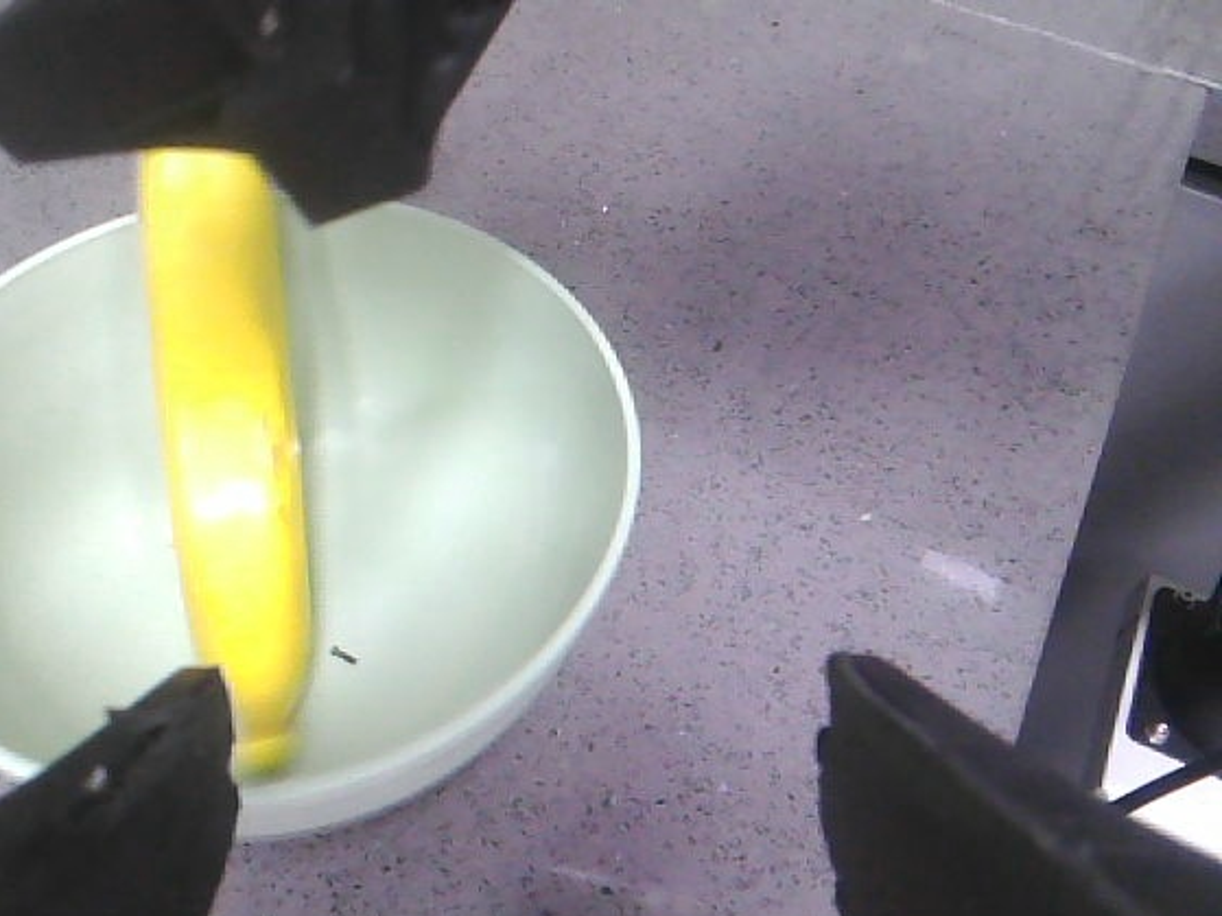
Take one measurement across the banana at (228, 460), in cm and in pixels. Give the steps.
Physical size ≈ 3.8 cm
Endpoints: (164, 467), (301, 454)
Size in pixels = sqrt((301 - 164)^2 + (467 - 454)^2) = 138 px
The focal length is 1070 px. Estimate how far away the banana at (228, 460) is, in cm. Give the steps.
Distance from the camera = focal length * physical size / size in pixels = 1070 * 3.8 / 138 = 29.5 cm
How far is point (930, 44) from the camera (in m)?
0.56
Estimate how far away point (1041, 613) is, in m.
0.37
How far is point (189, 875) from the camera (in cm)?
9.8
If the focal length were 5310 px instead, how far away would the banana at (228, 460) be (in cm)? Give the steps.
Distance from the camera = focal length * physical size / size in pixels = 5310 * 3.8 / 138 = 146.2 cm
